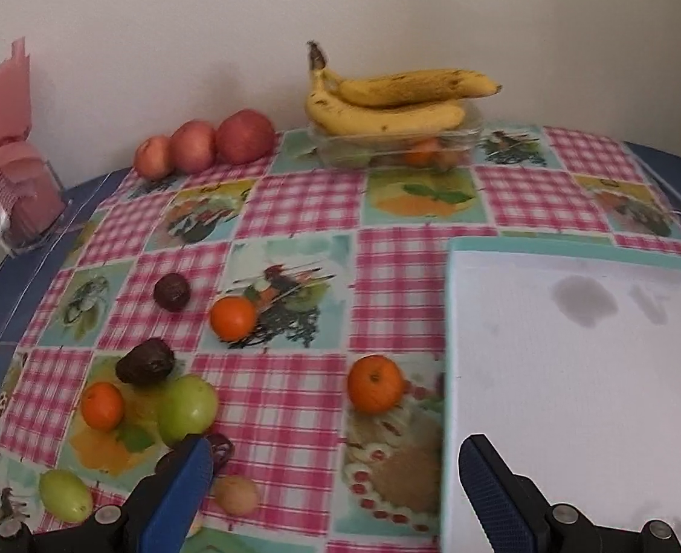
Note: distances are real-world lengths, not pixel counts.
1. Based on this photo, what's the distance between pixel [317, 408] and pixel [361, 234]?
16.3 cm
2. Range to pixel [361, 234]?
33.2 cm
3. Distance of pixel [168, 41] relative to pixel [33, 205]?
34.5 cm
